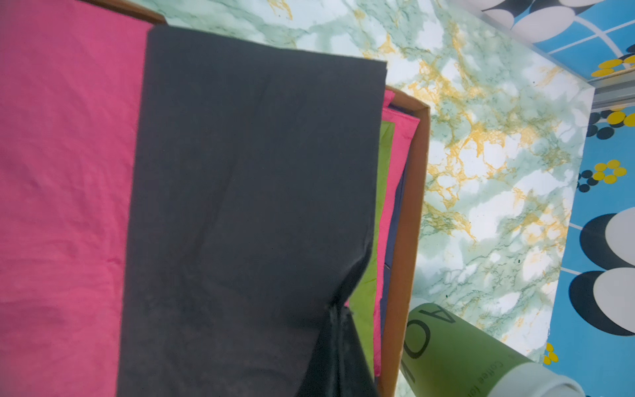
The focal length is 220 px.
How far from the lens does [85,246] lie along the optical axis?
0.280ft

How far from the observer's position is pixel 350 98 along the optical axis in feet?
0.351

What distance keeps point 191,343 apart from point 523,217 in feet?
1.130

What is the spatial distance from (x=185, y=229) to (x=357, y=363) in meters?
0.083

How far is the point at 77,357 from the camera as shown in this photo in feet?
0.292

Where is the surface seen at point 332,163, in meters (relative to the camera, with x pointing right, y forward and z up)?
(-0.001, 0.106, 0.013)

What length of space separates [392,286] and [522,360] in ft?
0.276

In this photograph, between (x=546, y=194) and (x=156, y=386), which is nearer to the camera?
(x=156, y=386)

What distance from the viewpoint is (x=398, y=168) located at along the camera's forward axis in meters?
0.150

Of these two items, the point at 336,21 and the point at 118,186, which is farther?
the point at 336,21

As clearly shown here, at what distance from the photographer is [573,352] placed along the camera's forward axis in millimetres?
335

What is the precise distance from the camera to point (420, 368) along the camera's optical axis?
166 millimetres

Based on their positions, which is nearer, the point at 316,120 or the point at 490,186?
the point at 316,120

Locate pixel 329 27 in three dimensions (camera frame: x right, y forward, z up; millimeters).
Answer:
(-5, 167, 116)

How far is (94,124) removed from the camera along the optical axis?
0.275 ft

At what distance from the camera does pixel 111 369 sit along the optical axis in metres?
0.094

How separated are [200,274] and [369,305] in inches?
4.20

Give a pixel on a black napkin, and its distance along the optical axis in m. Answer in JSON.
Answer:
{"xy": [257, 172], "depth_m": 0.100}
